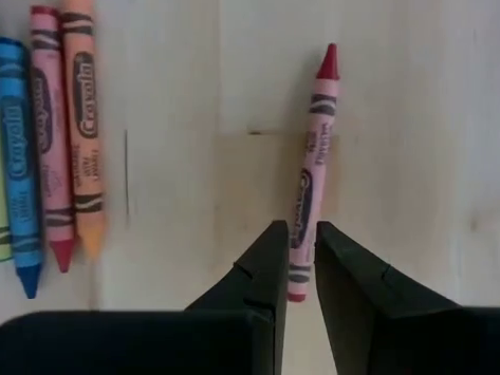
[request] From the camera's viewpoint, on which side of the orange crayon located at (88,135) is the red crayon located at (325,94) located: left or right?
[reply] right
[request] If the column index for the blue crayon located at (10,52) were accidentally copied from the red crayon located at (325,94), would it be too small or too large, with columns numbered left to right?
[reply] too large
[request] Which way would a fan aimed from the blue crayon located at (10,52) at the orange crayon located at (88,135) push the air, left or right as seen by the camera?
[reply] right
